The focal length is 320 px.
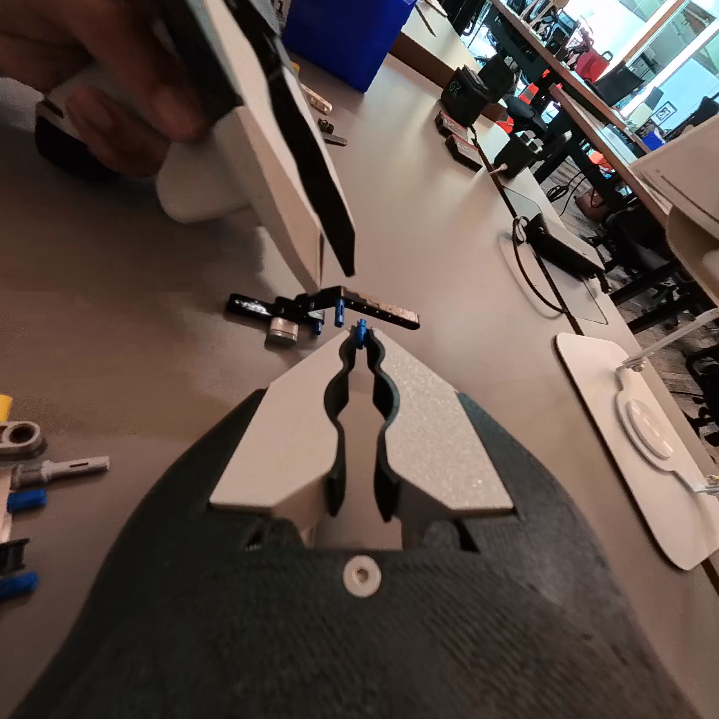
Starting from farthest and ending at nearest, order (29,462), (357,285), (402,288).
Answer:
(402,288) → (357,285) → (29,462)

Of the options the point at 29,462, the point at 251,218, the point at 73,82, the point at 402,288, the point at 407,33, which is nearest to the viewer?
the point at 29,462

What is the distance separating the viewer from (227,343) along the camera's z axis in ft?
0.539

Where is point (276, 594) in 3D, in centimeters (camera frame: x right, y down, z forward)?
(-1.3, 3.6, 4.8)

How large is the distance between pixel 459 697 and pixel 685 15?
8.934 m

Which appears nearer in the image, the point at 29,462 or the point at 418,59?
the point at 29,462

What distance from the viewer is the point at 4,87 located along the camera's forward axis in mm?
172

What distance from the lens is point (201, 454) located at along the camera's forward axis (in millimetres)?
75

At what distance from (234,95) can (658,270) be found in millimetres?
2118

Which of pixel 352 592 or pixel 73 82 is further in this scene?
pixel 73 82

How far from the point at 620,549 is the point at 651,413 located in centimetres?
18.4

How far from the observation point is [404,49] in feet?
1.840

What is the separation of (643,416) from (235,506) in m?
0.415

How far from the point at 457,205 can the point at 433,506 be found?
0.400 m

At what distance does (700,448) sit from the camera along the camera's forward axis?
38.2 cm

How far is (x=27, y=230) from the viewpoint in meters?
0.145

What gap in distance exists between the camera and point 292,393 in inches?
3.68

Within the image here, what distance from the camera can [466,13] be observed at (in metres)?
1.145

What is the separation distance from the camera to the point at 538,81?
1.863 meters

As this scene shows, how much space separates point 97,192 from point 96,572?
18.0 centimetres

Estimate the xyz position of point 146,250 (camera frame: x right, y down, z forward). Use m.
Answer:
(-0.112, -0.057, 0.167)

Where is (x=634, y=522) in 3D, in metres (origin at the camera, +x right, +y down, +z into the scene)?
(0.225, 0.133, 0.256)

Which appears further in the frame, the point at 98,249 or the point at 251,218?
the point at 251,218
